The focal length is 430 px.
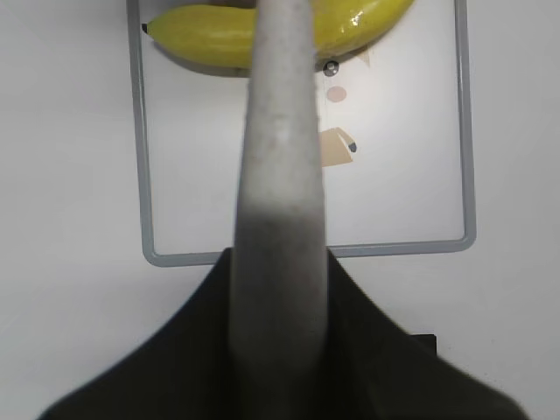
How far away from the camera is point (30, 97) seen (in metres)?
0.294

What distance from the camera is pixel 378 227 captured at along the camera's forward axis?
0.289 m

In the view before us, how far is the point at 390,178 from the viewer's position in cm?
28.7

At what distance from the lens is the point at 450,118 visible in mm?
284

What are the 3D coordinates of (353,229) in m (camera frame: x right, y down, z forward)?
(0.048, 0.024, 0.289)

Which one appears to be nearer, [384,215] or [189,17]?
[189,17]

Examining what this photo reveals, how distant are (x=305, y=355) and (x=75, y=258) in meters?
0.259

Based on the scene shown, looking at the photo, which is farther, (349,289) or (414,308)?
(414,308)

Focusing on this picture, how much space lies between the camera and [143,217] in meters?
0.293

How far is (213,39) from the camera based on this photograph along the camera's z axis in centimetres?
25.9

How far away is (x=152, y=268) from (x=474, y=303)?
0.728ft

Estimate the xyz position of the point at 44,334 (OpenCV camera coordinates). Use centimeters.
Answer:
(-16.6, 9.8, 30.2)

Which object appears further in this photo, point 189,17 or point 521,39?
point 521,39

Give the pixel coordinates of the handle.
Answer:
(280,131)

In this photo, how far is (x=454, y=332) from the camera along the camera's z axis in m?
0.296

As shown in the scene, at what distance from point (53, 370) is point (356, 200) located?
0.793ft

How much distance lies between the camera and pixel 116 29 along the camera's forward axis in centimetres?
29.0

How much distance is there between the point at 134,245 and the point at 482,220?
238mm

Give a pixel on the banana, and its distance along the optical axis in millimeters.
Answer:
(211,39), 259 millimeters
